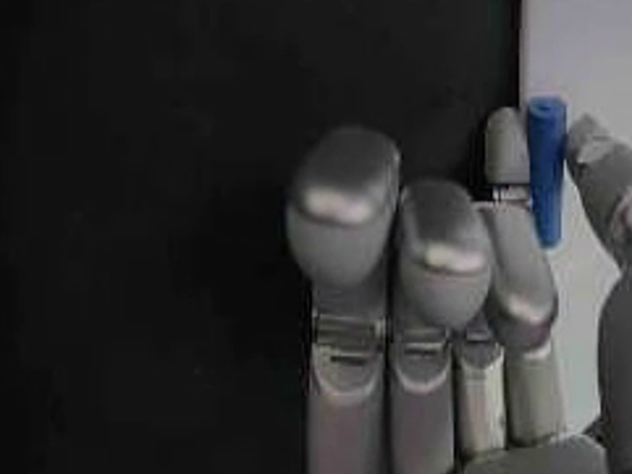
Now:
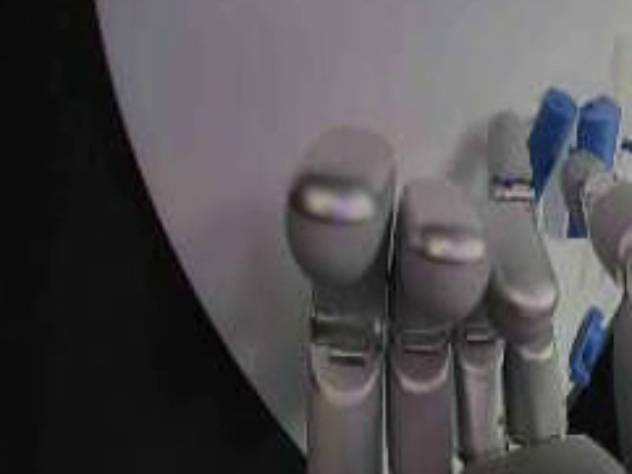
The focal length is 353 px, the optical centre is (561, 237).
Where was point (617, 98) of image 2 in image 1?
out of view
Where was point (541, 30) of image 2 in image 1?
out of view
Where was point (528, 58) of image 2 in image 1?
out of view
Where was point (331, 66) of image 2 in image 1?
out of view
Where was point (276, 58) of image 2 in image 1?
out of view
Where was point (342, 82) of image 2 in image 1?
out of view
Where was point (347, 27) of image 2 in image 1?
out of view
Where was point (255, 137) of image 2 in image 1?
out of view
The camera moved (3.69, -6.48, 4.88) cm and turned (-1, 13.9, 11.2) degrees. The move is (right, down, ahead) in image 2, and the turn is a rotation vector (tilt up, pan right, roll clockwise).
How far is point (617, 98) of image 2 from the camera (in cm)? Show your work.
Match in image 1: out of view, so can't triangulate
Estimated depth ≈ 23.4 cm
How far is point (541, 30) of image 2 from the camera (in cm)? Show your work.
Match in image 1: out of view, so can't triangulate
Estimated depth ≈ 14.5 cm
